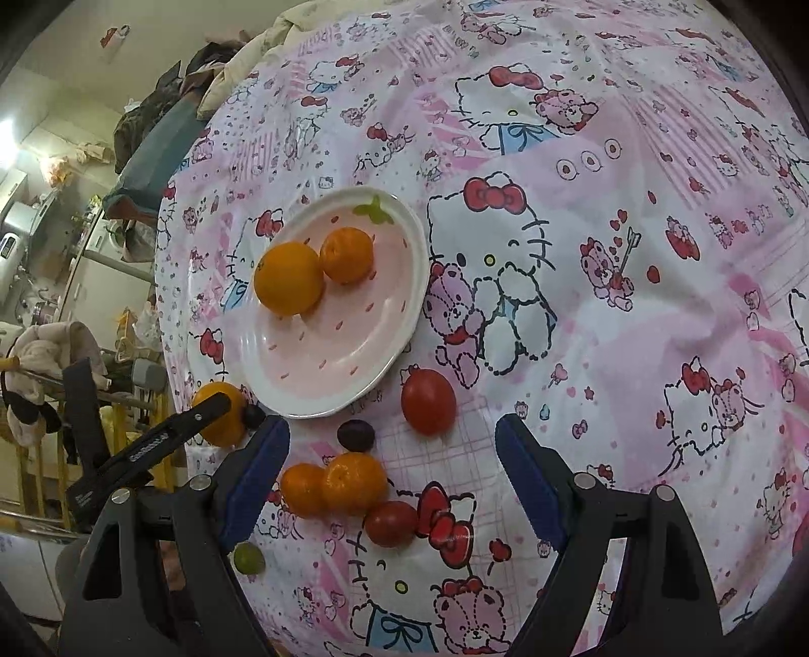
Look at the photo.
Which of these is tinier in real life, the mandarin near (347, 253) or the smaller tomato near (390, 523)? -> the smaller tomato
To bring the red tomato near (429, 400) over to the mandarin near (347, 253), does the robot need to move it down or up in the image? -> up
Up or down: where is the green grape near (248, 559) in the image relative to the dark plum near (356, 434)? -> down
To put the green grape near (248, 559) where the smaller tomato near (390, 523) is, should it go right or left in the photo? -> right
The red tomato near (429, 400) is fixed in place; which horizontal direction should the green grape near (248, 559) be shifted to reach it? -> right
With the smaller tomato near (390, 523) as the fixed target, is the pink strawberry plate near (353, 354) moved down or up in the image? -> down
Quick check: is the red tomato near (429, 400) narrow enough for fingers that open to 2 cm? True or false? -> false
